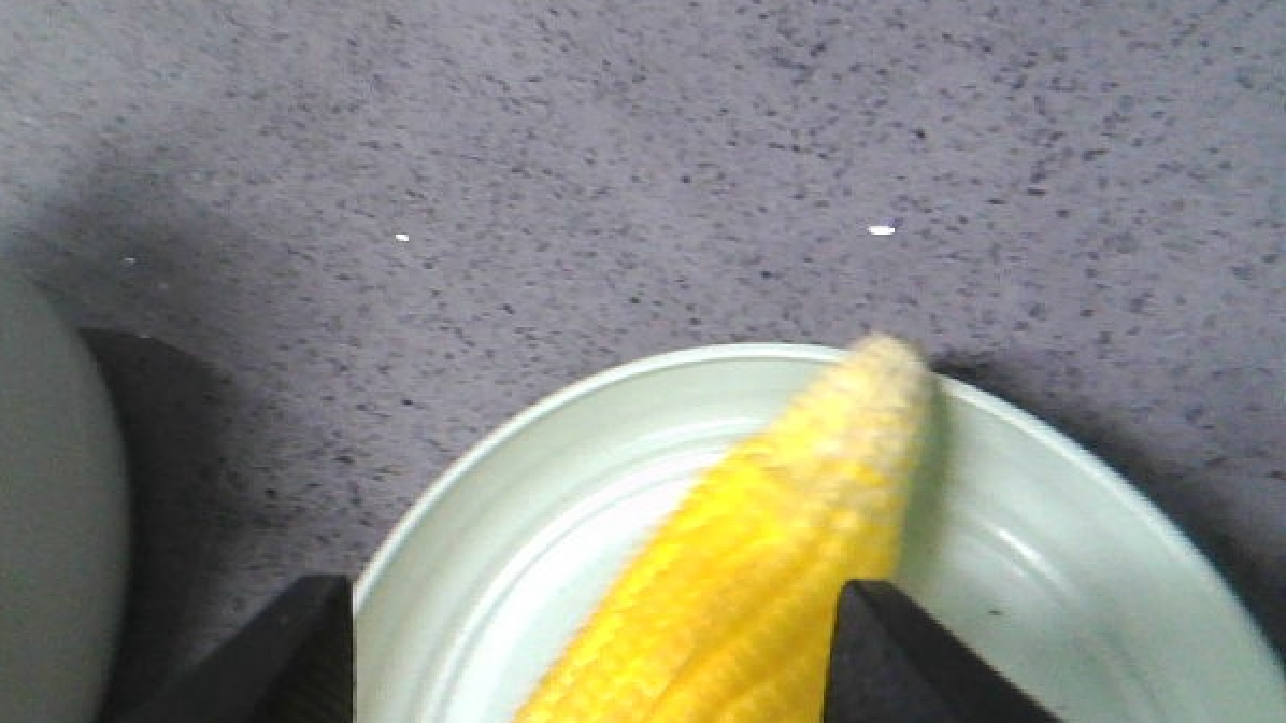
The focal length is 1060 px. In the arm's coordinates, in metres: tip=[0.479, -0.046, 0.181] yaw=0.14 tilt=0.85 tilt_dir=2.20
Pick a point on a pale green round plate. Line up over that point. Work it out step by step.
Pale green round plate: pixel (1059, 573)
Where the gripper would land: (786, 704)
Offset right in the image ≈ 0.043 m
Offset up in the image ≈ 0.024 m
Image right, in the arm's axes = (cos(yaw), sin(yaw)) = (cos(0.14), sin(0.14)) = (0.990, 0.140)
Image up, in the arm's axes = (-sin(yaw), cos(yaw)) = (-0.140, 0.990)
Move = offset right · image right + offset up · image up = 0.043 · (0.990, 0.140) + 0.024 · (-0.140, 0.990) = (0.039, 0.030) m
Goal = tip + move = (0.479, -0.046) + (0.039, 0.030) = (0.518, -0.016) m
Distance to move = √(0.039² + 0.030²) = 0.049 m
Lined up to begin with (within 0.02 m)? 0.049 ≥ 0.02, so no
